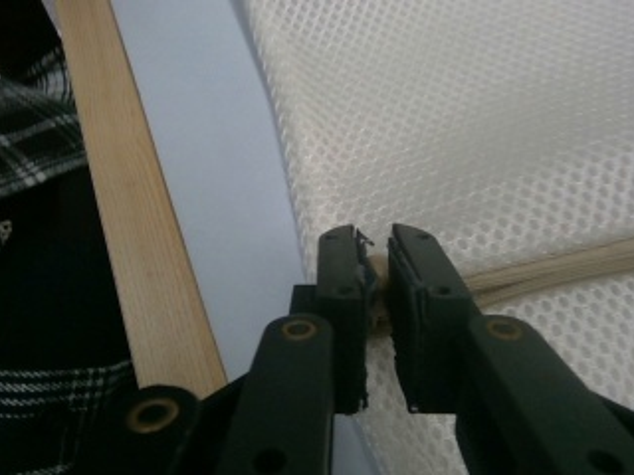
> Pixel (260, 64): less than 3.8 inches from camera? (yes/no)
no
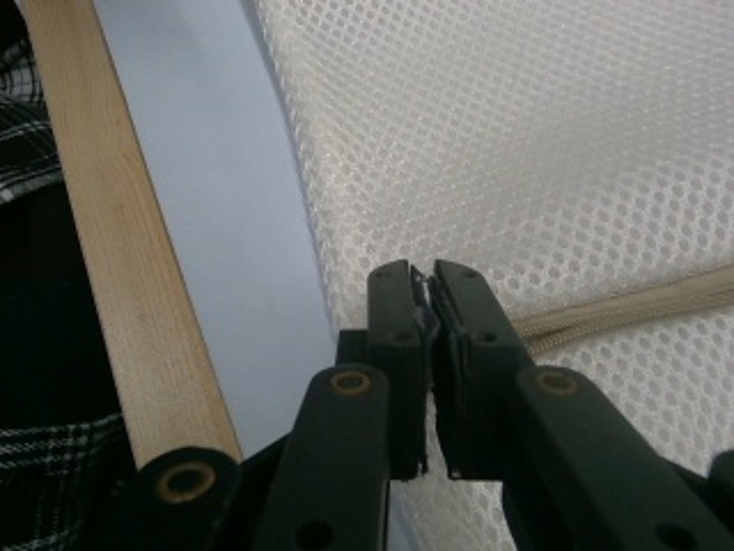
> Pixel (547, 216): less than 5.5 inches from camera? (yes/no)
yes
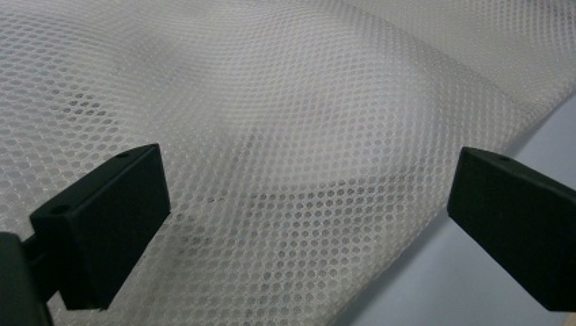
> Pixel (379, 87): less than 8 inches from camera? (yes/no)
yes
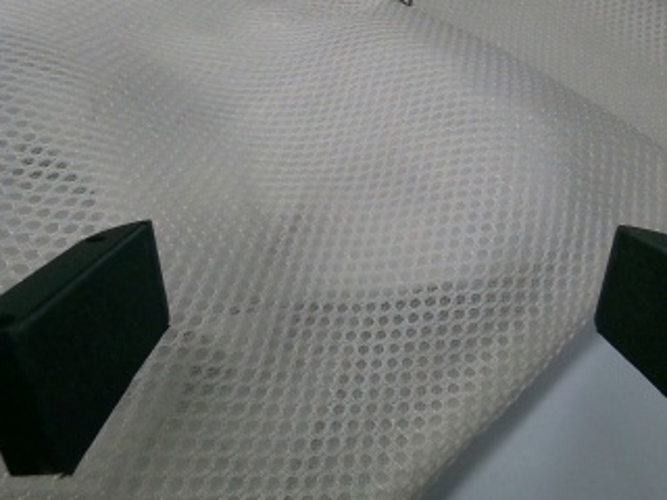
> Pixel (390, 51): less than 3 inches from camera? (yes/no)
no
